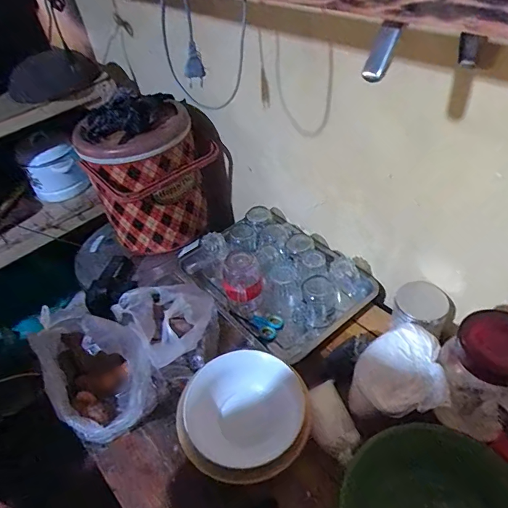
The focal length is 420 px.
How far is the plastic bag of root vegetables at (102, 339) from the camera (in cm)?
72.5
